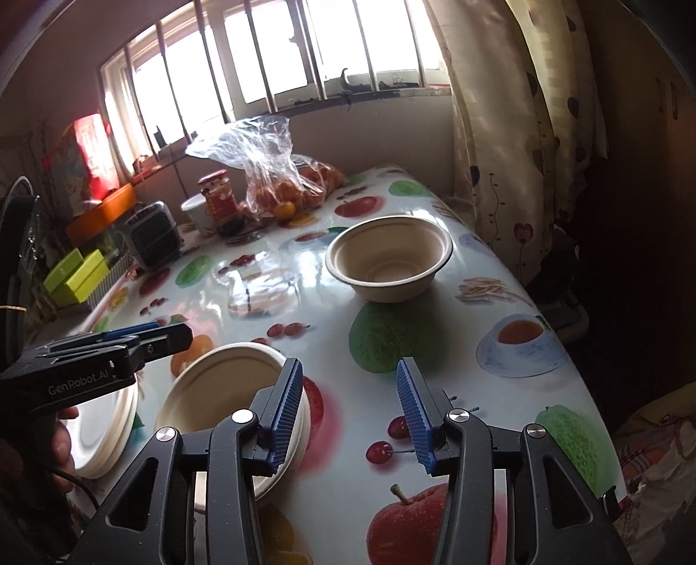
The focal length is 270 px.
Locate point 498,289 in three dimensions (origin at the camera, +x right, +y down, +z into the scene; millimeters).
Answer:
(157, -6, 246)

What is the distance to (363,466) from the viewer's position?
0.159 m

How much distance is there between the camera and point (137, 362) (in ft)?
0.342

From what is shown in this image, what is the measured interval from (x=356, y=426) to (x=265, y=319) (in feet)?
0.547

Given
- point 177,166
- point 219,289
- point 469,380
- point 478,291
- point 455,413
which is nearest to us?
point 455,413

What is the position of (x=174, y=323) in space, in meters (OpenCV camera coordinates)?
(-0.250, 0.040, 0.328)

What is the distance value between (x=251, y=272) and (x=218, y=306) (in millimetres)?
74

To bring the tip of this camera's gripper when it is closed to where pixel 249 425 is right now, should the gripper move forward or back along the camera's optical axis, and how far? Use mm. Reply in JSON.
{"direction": "back", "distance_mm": 57}

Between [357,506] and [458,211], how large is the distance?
711mm

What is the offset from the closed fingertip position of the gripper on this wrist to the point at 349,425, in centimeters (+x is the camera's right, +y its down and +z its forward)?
(0.0, 6.2, 5.7)

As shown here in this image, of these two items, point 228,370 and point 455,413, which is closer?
point 455,413

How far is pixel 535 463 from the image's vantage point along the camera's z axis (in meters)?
0.049

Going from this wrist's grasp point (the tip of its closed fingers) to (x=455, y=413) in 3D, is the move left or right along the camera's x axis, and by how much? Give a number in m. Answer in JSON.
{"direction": "right", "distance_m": 0.034}

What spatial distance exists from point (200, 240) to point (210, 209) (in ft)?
0.354

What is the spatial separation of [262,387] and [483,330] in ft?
0.636

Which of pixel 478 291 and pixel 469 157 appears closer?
pixel 478 291

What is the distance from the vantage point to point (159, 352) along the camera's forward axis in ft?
0.422

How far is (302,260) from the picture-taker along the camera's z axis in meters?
0.376

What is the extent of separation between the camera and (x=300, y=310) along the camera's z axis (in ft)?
0.972

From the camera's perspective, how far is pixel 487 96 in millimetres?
344

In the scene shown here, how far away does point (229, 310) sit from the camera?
0.322 meters

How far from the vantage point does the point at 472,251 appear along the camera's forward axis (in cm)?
30.2

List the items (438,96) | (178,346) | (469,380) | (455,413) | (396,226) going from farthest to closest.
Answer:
(438,96) → (396,226) → (469,380) → (178,346) → (455,413)

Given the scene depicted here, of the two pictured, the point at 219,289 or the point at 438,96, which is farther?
the point at 438,96

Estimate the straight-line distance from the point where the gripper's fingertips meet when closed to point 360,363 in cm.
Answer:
10.2

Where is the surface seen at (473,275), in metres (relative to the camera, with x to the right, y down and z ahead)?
(0.139, -0.022, 0.272)

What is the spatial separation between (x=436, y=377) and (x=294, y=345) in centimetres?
13.9
